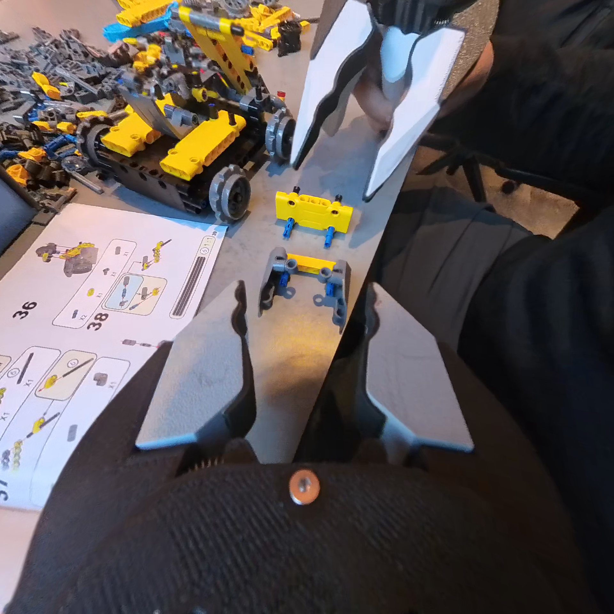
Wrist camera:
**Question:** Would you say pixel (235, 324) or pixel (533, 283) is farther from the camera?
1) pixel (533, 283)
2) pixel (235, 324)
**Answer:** 1)

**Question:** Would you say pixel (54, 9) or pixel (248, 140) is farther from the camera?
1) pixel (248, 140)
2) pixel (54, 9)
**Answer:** 2)

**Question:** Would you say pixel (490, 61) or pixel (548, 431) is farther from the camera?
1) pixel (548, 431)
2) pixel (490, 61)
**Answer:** 2)

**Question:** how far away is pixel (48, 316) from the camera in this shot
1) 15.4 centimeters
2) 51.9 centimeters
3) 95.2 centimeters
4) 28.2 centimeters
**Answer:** 1)

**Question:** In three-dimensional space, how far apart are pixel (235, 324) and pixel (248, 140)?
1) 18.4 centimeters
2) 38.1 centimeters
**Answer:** 1)

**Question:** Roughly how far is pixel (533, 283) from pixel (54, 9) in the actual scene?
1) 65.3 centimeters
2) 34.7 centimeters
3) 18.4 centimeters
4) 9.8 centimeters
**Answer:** 1)

